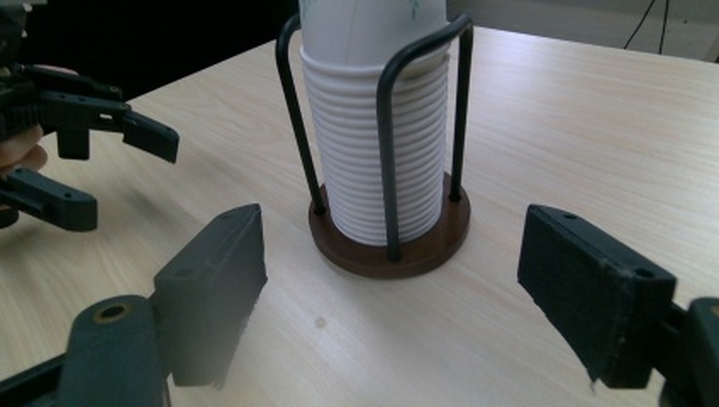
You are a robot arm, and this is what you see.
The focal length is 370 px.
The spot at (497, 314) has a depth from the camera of 0.194 m.
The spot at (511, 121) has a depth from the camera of 0.327 m.
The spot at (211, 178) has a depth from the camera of 0.311 m.
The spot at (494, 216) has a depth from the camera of 0.246 m.
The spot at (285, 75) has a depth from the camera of 0.187 m.
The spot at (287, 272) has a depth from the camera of 0.230 m.
